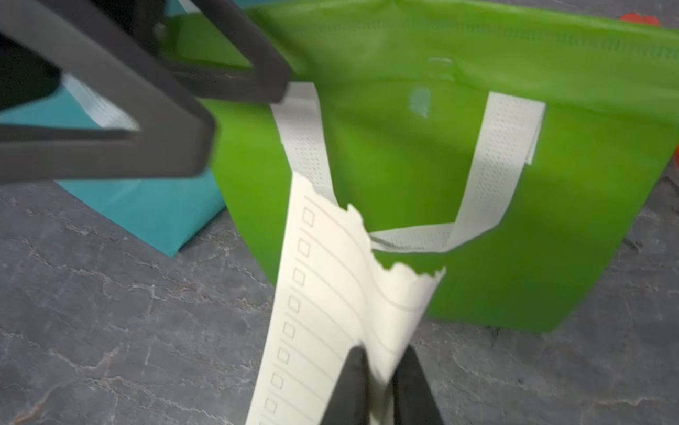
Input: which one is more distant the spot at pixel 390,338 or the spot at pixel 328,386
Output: It would be the spot at pixel 328,386.
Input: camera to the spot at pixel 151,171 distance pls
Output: That's 9.6 centimeters.
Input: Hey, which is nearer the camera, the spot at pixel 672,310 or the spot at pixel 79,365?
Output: The spot at pixel 672,310, I think.
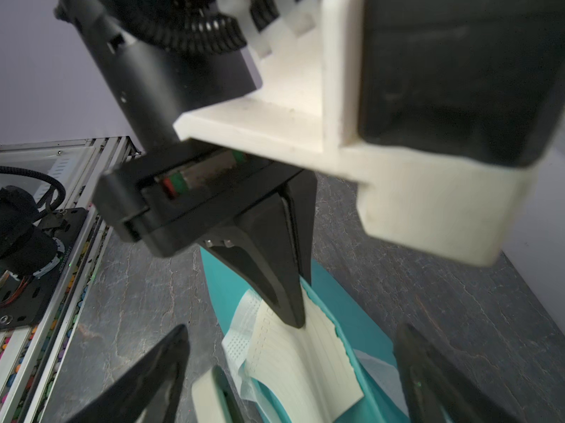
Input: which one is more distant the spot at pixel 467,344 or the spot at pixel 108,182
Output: It would be the spot at pixel 467,344.
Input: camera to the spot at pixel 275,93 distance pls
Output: That's 6.1 centimeters.
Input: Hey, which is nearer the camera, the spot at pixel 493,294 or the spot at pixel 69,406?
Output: The spot at pixel 69,406, I think.
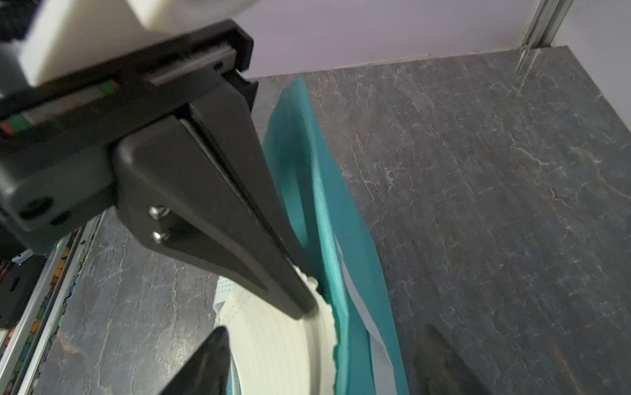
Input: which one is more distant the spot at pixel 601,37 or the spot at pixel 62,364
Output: It would be the spot at pixel 601,37.
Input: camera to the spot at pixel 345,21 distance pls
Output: That's 49.3 centimeters.
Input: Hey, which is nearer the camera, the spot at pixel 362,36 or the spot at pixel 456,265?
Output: The spot at pixel 456,265, I think.
